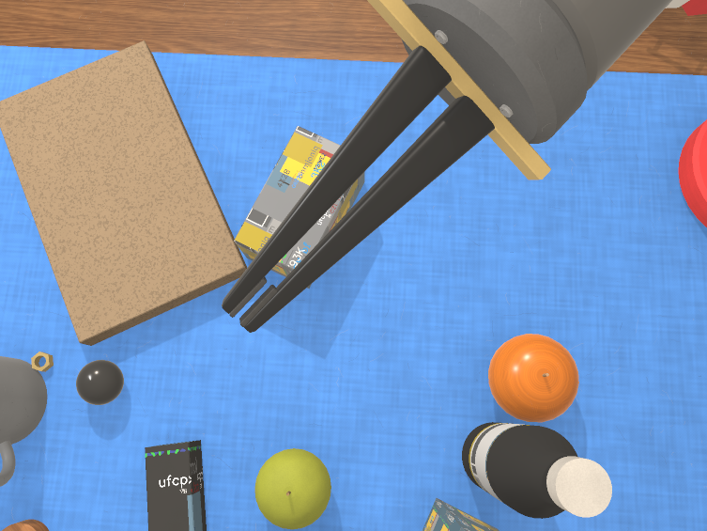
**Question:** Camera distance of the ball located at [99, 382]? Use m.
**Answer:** Its depth is about 0.546m.

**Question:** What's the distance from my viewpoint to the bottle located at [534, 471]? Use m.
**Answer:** Around 0.381m.

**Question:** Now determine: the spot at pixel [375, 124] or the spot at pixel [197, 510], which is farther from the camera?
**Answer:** The more distant is the spot at pixel [197, 510].

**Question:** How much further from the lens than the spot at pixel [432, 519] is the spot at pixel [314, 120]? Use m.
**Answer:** The gap is 0.112m.

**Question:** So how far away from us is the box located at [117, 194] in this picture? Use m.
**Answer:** Close to 0.596m.

